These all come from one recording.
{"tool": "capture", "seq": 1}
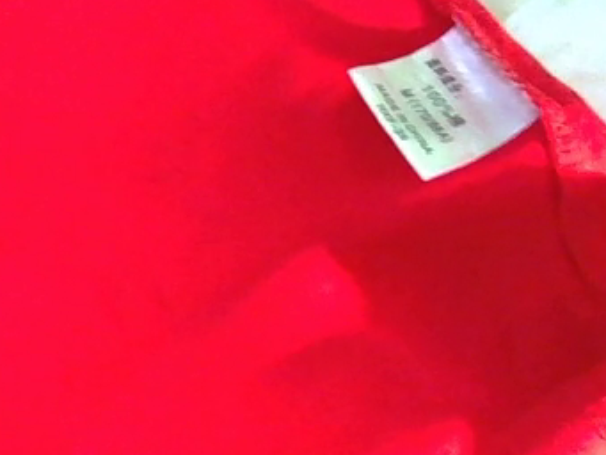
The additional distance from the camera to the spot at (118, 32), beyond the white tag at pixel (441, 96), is 4.2 cm.
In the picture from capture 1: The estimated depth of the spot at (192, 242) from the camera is 19.1 cm.
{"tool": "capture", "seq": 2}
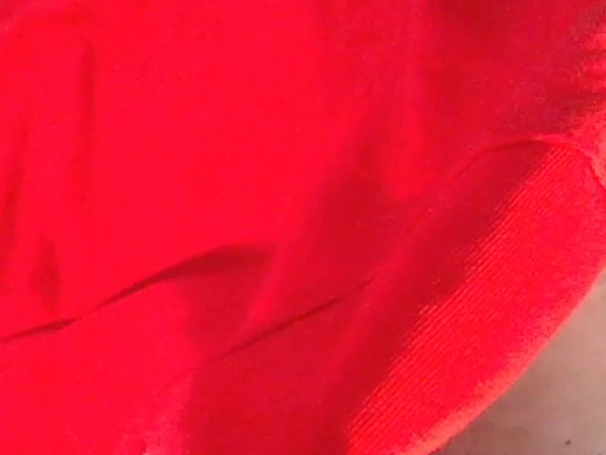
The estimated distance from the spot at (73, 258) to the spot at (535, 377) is 22.9 cm.
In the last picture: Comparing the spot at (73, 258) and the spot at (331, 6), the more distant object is the spot at (73, 258).
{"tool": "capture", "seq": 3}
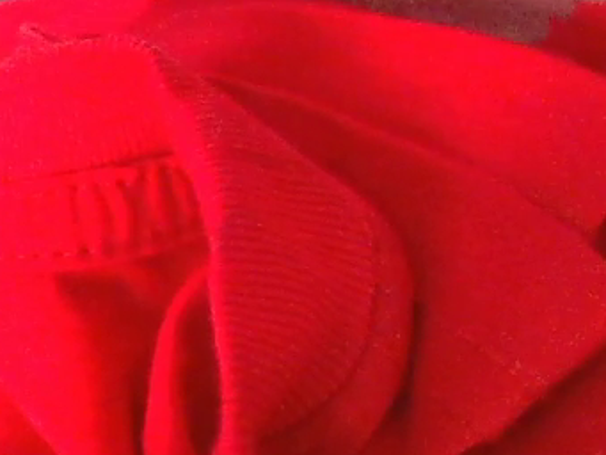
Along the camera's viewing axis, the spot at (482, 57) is 9.9 cm out.
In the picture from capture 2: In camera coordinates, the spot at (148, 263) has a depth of 31.0 cm.
